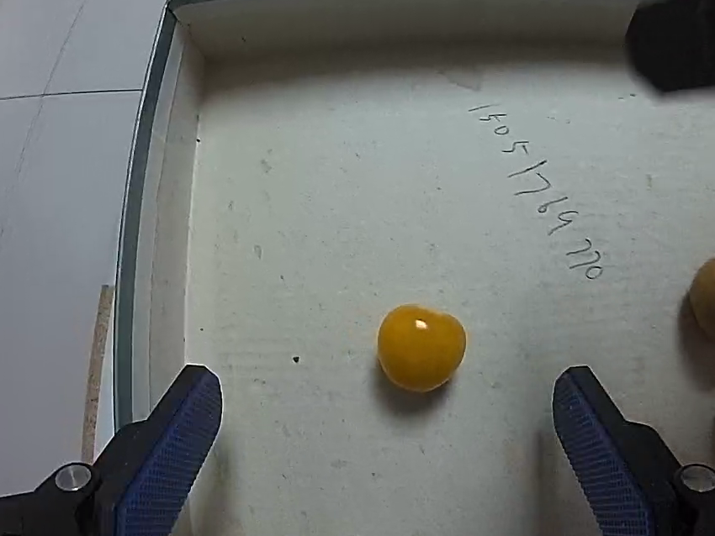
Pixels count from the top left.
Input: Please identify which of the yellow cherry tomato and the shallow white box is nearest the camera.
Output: the yellow cherry tomato
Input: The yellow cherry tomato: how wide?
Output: 22 millimetres
